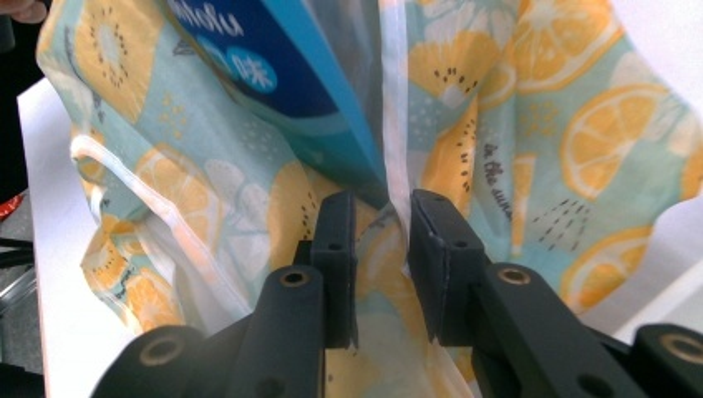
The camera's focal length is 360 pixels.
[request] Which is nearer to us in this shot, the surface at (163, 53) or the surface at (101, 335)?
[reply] surface at (163, 53)
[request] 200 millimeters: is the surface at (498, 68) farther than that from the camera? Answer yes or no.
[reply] no
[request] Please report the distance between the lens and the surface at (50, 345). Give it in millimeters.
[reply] 210
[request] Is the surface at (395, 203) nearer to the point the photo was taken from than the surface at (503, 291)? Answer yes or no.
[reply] no
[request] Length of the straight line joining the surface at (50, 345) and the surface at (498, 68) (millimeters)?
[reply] 274
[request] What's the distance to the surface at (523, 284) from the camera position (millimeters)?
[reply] 66
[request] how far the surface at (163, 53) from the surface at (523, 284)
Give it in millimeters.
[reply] 105
